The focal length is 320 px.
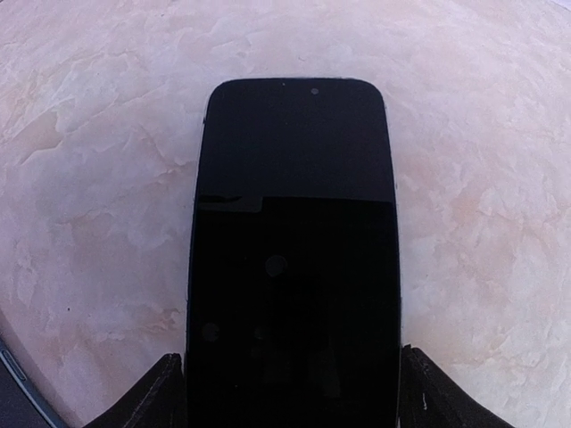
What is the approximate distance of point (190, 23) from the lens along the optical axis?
0.145m

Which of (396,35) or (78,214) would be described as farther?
(396,35)

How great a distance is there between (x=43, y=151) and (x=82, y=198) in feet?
0.145

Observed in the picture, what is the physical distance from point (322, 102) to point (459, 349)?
0.109m

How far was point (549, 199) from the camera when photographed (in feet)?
0.374

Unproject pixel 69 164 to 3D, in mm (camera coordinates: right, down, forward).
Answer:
(-101, -23, 122)

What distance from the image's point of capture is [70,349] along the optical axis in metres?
0.099

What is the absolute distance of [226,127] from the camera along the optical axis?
4.64 inches

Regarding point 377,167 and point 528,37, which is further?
point 528,37

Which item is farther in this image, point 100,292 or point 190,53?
point 190,53

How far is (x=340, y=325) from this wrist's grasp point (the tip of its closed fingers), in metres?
0.022

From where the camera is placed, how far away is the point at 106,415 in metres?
0.055

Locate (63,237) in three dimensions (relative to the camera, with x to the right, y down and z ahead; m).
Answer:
(-0.096, 0.010, 0.112)

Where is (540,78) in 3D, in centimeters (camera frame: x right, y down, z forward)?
(15.6, -8.4, 13.6)

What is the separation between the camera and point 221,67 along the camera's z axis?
13.4cm

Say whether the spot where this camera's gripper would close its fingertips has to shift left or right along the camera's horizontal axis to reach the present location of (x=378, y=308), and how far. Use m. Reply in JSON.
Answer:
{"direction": "right", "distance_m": 0.029}

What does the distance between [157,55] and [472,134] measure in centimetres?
15.8

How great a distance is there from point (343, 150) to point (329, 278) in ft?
0.153

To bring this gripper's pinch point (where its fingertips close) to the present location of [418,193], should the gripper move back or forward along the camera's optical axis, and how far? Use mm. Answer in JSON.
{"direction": "forward", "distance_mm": 21}

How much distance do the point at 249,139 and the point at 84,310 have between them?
9.5 cm

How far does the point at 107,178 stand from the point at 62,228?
0.101ft

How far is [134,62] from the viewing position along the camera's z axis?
0.138 meters

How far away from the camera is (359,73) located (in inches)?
5.20

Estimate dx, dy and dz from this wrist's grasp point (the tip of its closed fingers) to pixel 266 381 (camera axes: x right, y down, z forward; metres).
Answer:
(-0.008, 0.004, -0.001)

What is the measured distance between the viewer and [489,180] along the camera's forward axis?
0.383 ft
